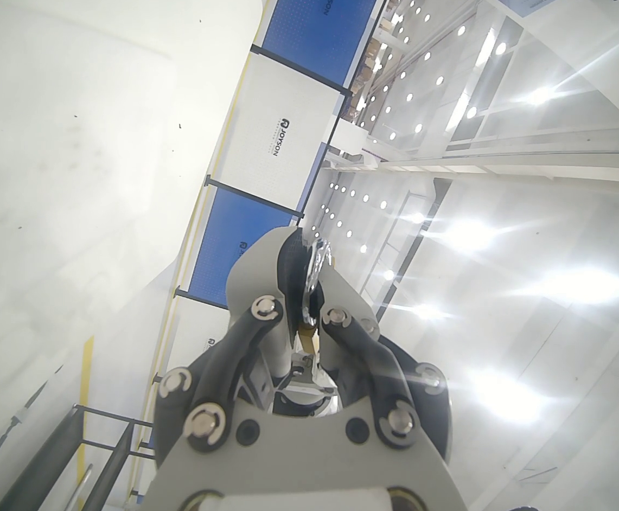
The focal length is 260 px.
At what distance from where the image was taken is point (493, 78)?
4035mm

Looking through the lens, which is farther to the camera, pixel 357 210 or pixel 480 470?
pixel 357 210

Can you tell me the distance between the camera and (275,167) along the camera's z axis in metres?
2.991

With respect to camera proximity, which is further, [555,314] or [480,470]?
[480,470]

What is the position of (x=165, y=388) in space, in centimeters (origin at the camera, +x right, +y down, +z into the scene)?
(-4.1, 3.8, 7.3)

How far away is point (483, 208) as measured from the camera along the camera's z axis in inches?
182.56

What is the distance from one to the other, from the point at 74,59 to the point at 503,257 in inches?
214.70

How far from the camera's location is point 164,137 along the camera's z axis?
34.3cm

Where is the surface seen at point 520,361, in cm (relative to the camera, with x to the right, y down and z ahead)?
(360.8, 180.7, 421.2)

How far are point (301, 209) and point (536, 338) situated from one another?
4474mm

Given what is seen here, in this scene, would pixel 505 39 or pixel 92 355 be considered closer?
pixel 92 355

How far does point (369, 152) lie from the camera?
6036mm

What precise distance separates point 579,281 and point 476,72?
12.426ft

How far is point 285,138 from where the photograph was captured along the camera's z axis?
2874 millimetres

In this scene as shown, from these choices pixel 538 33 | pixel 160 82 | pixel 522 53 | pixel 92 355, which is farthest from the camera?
pixel 522 53

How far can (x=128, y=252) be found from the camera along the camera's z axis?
0.379 m

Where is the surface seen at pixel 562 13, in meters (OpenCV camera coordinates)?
(2.259, -2.163, 1.945)

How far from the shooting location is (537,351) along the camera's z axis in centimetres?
409.1

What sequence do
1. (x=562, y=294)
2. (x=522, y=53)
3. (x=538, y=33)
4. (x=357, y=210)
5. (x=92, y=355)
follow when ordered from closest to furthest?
(x=92, y=355) < (x=538, y=33) < (x=522, y=53) < (x=562, y=294) < (x=357, y=210)

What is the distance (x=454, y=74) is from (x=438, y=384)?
624.9 cm

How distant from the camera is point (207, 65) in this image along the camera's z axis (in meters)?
0.380

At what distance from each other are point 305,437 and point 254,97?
3.237 meters

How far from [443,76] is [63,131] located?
6525 millimetres
